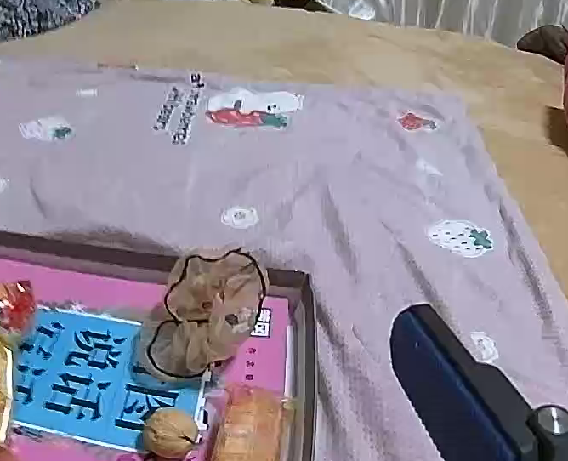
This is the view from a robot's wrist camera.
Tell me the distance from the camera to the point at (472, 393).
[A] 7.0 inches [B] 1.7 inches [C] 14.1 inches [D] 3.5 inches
[D] 3.5 inches
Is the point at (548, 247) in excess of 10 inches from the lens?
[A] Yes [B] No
[A] Yes
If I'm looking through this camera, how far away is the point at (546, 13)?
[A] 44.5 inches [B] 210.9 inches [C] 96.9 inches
[C] 96.9 inches
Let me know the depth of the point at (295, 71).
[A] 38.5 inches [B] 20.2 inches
[A] 38.5 inches
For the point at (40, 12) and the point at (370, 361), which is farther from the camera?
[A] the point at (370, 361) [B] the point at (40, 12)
[B] the point at (40, 12)
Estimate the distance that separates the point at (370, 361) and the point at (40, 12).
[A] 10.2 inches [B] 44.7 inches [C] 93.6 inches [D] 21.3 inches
[B] 44.7 inches
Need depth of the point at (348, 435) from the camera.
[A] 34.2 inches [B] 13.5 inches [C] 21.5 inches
[B] 13.5 inches
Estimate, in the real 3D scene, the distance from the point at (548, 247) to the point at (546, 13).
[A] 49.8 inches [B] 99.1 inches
[B] 99.1 inches
